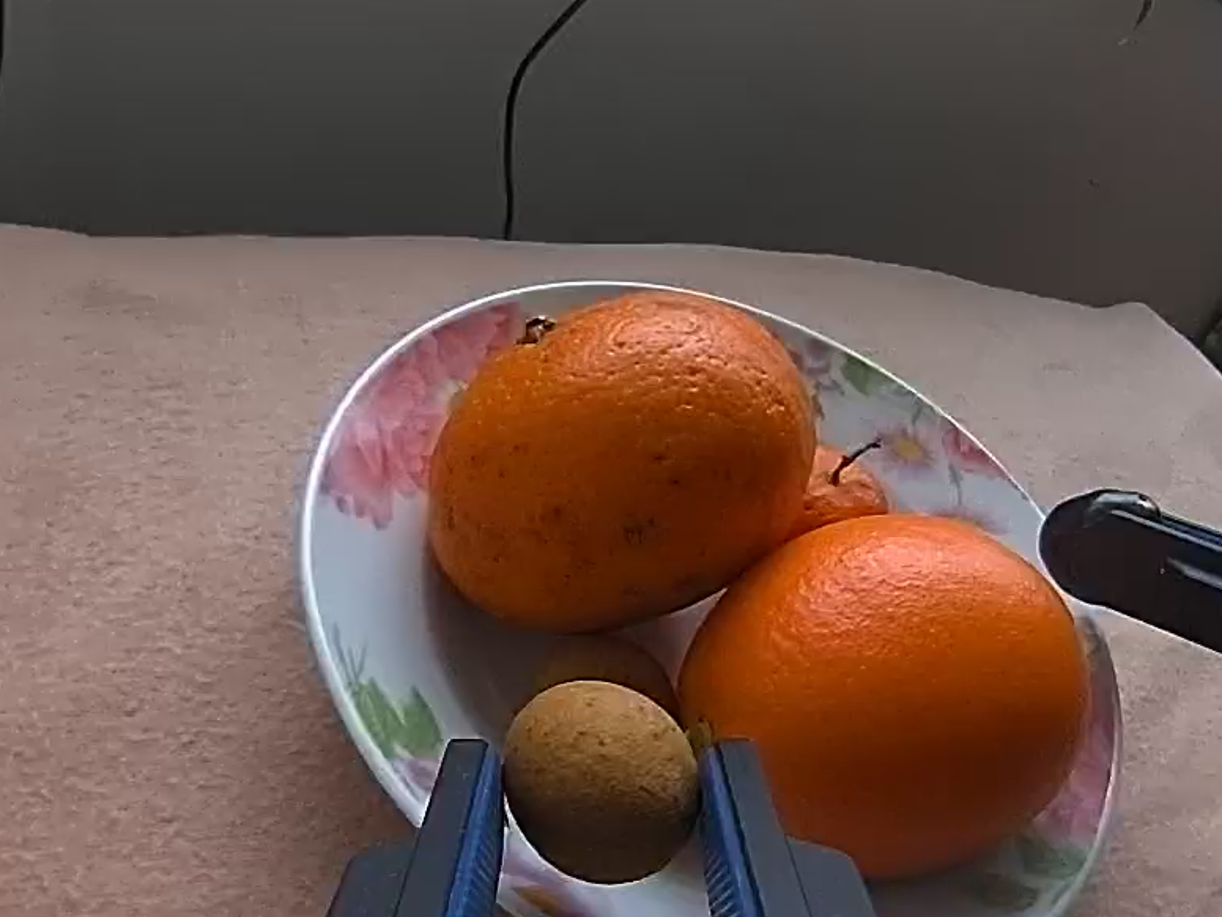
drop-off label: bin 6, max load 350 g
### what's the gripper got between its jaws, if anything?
a small round brown fruit

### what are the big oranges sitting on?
a white plate with a floral pattern

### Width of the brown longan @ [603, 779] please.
2.4 centimetres.

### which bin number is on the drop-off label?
The drop-off label says bin 6.

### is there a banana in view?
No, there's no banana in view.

